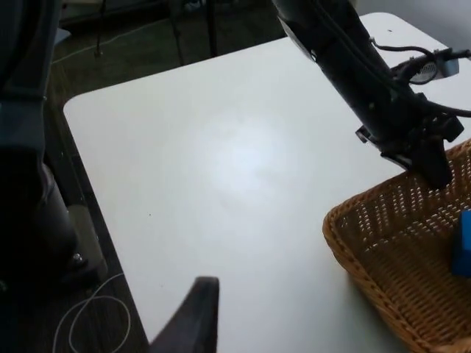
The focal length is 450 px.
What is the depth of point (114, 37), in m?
2.49
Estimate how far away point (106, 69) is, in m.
2.27
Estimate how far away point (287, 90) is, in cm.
76.7
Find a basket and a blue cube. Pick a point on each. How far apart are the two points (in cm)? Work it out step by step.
Basket: at (388, 234), depth ~ 54.1 cm
Blue cube: at (461, 242), depth ~ 48.0 cm
Difference across the image ~ 5.6 cm
Depth difference = 54.1 - 48.0 = 6.1 cm
Straight-line distance = sqrt(difference across the image**2 + depth difference**2) = sqrt(5.6**2 + 6.1**2) = 8.3 cm
